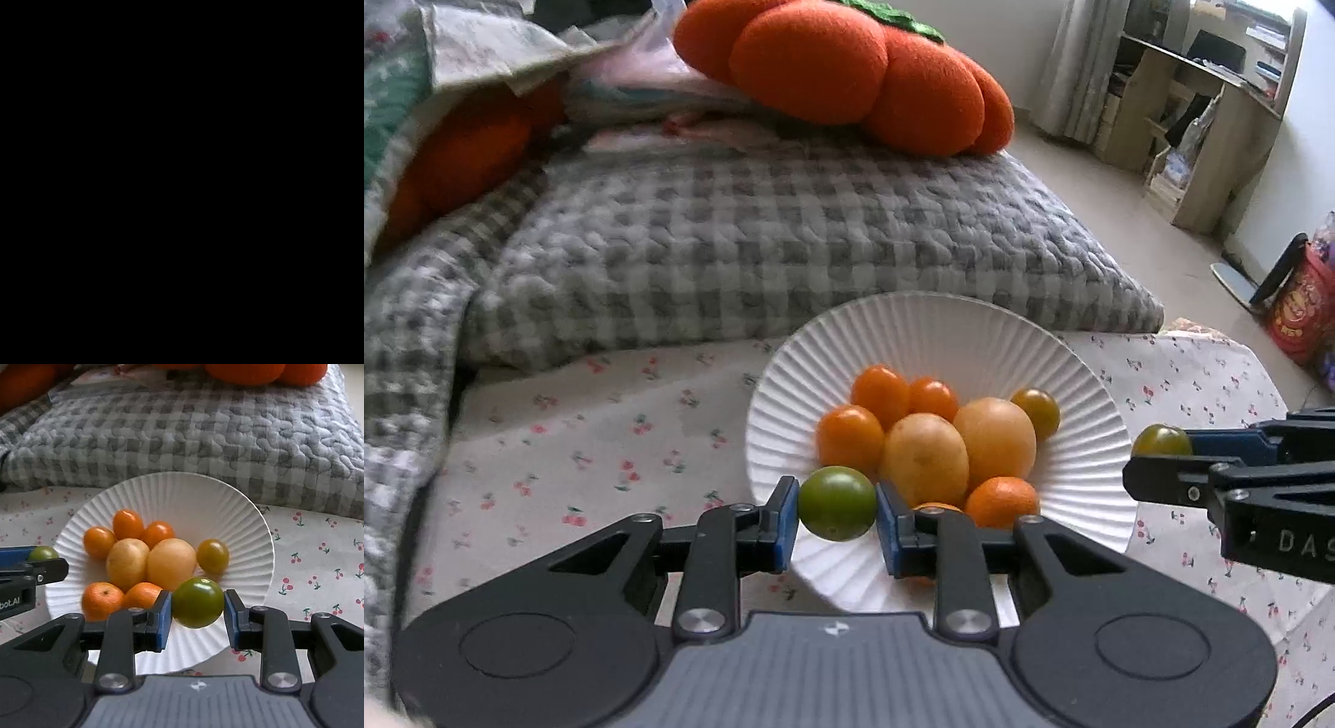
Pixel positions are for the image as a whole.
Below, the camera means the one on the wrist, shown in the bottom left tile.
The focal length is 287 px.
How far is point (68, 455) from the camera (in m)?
0.358
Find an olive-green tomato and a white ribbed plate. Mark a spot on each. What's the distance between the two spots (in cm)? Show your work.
Olive-green tomato: at (213, 556), depth ≈ 24.1 cm
White ribbed plate: at (200, 500), depth ≈ 29.7 cm
Gap across the image ≈ 5.4 cm
Depth gap = 29.7 - 24.1 = 5.6 cm
Total distance = sqrt(gap across the image^2 + depth gap^2) = sqrt(5.4^2 + 5.6^2) = 7.8 cm
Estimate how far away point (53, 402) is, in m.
0.440
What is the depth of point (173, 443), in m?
0.330
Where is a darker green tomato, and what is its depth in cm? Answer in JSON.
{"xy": [198, 602], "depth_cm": 13.7}
